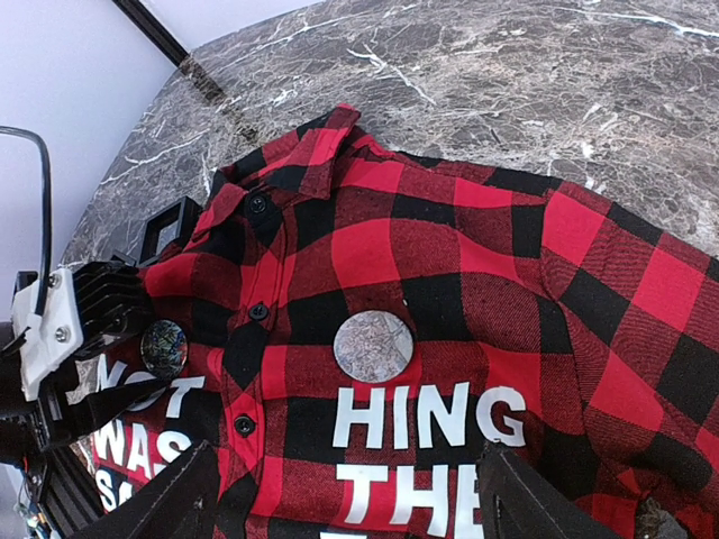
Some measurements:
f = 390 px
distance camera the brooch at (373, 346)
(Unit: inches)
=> ~8.2 in
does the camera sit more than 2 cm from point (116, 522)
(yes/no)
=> yes
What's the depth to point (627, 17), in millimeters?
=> ~247 mm
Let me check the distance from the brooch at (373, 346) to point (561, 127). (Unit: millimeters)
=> ~202 mm
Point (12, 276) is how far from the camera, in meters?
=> ~0.475 m
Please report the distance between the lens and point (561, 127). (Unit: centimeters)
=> ~23.5 cm
